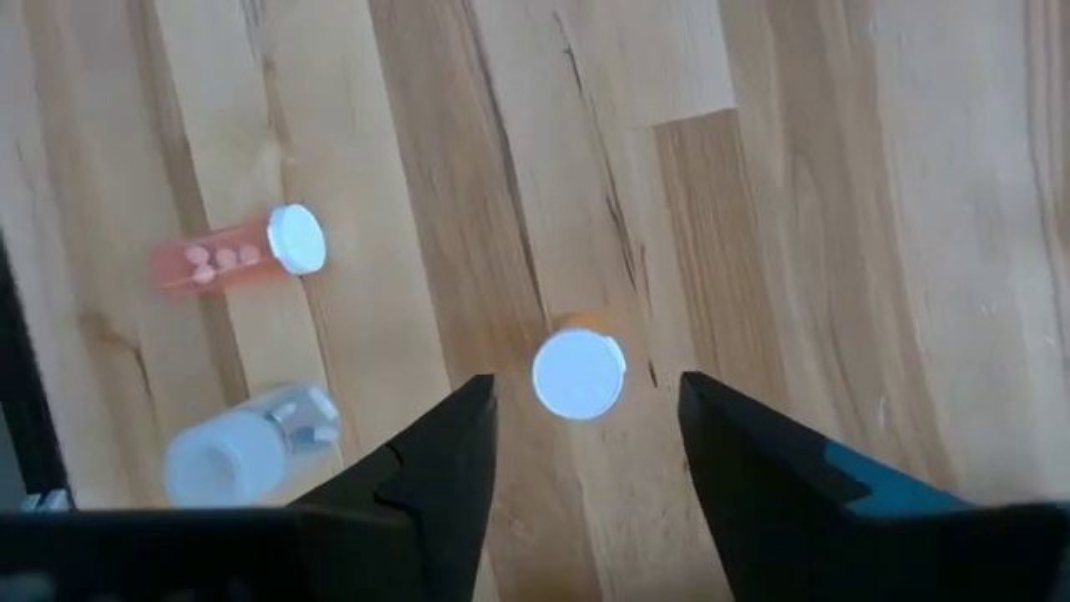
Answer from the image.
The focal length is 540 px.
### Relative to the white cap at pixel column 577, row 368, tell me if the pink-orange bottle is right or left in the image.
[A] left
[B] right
[A]

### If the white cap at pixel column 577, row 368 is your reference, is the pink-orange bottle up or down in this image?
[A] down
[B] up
[B]

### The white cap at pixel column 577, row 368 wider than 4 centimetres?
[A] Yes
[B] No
[B]

